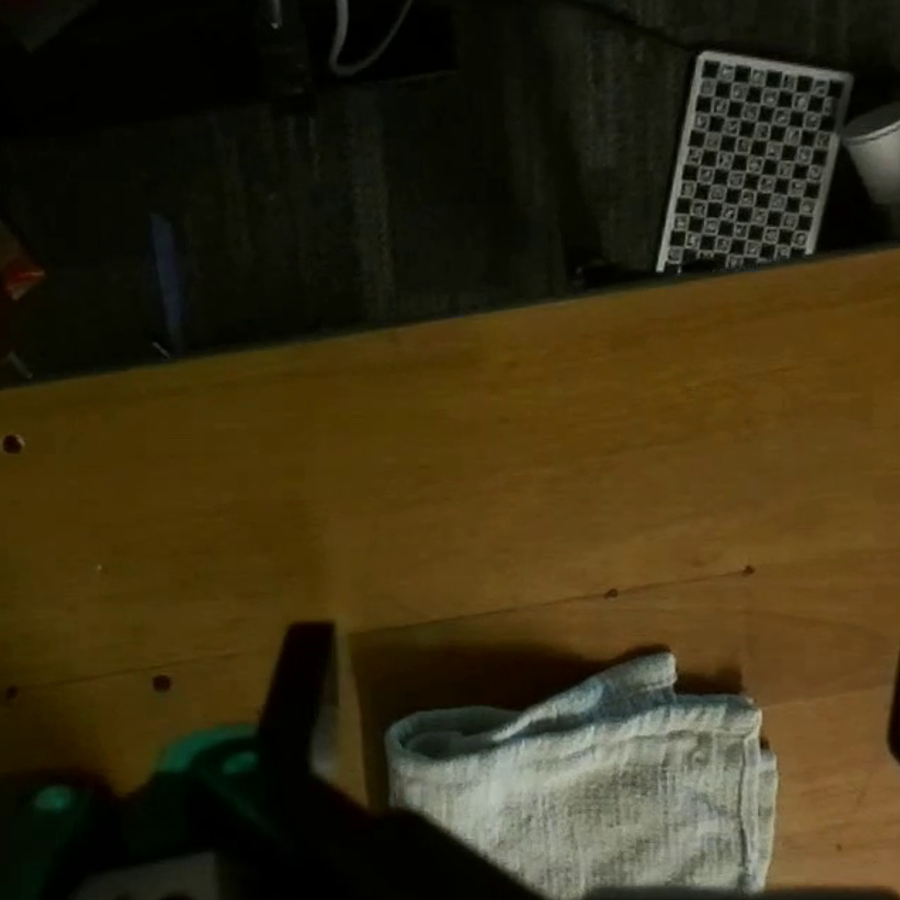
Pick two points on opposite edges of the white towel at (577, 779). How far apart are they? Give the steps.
True size ≈ 19.6 cm
Endpoints: (389, 790), (776, 768)
Apparent size = √((776 - 389)² + (790 - 768)²) = 388 px
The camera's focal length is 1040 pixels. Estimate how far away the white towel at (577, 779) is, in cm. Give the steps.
Distance = focal length × true size / apparent size = 1040 × 19.6 / 388 = 52.5 cm
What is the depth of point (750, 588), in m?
0.507
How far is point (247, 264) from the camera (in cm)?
124.2
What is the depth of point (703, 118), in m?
1.229
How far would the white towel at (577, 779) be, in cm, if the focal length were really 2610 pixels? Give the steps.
Distance = focal length × true size / apparent size = 2610 × 19.6 / 388 = 131.8 cm
